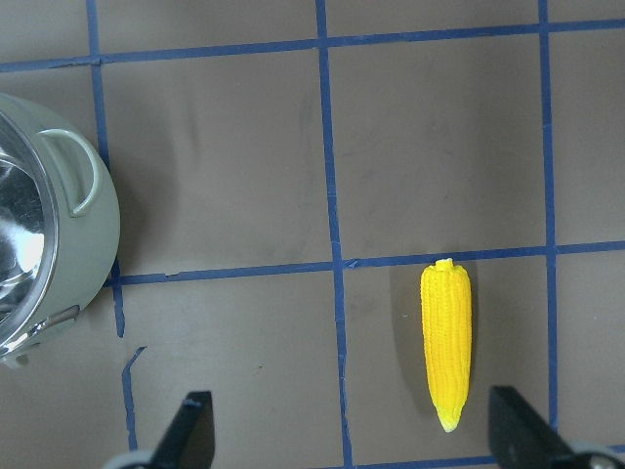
To bring the lid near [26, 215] to the corn, should the robot move it toward the left or the right side of the image?
right
Going by the picture alone, is the corn up or down from the lid? One word.
down
